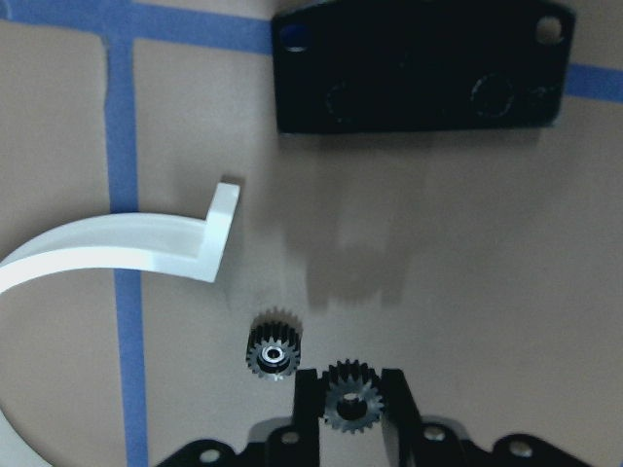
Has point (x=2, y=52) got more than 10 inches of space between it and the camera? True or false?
false

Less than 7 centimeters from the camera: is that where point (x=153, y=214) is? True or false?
false

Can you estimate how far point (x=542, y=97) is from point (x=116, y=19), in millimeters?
132

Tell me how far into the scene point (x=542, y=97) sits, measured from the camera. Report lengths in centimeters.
13.9

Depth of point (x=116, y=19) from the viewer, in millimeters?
135

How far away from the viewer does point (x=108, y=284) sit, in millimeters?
172

